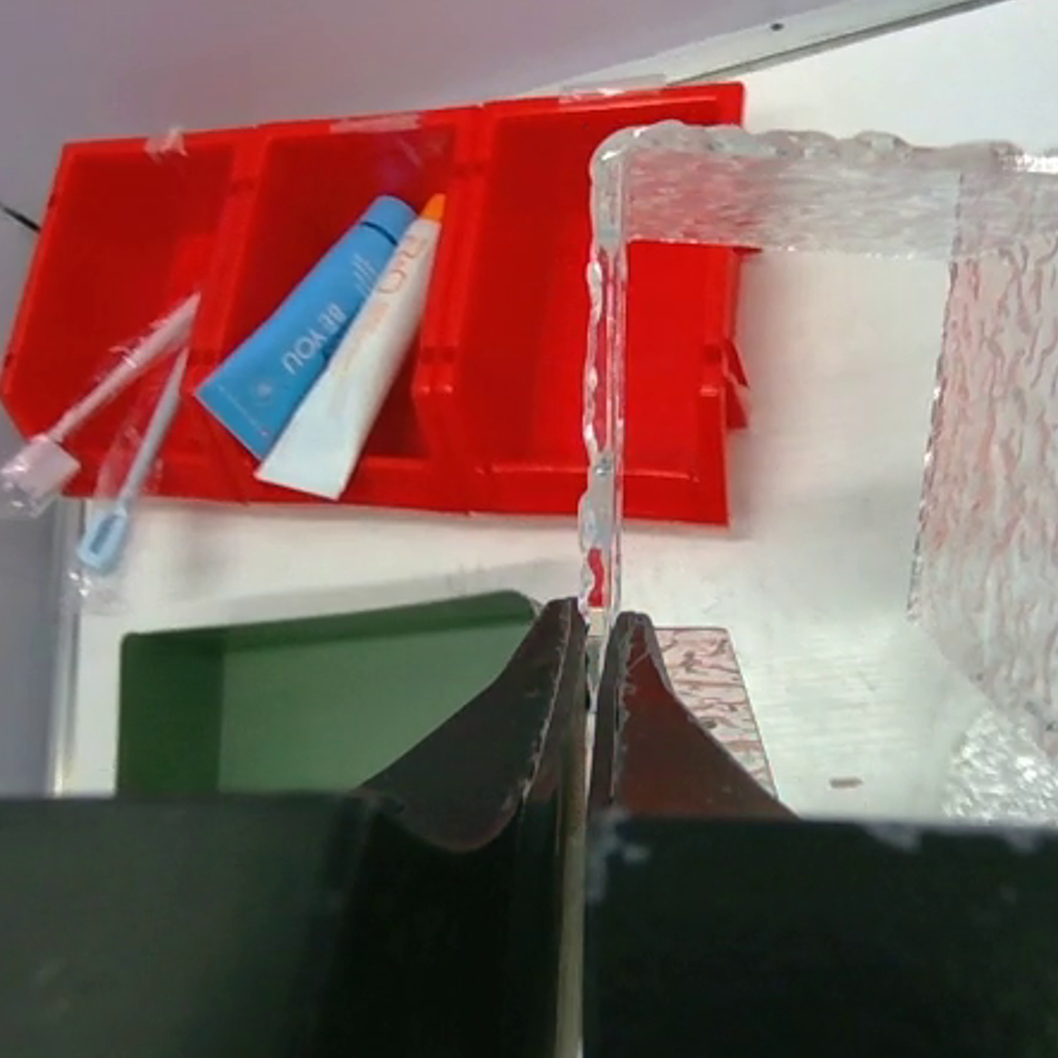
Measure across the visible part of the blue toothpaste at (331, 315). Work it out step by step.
Physical span ≈ 11.8 cm
Edge pixels: (225, 427), (390, 254)
Apparent span = √((390 − 225)² + (427 − 254)²) = 239 px
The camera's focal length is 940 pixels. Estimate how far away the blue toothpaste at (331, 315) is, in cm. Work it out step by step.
Depth = focal length × physical span ÷ apparent span = 940 × 11.8 ÷ 239 = 46.4 cm
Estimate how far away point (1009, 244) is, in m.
0.179
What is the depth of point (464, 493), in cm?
41.9
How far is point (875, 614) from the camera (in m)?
0.396
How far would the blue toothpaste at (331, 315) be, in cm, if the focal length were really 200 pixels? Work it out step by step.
Depth = focal length × physical span ÷ apparent span = 200 × 11.8 ÷ 239 = 9.9 cm
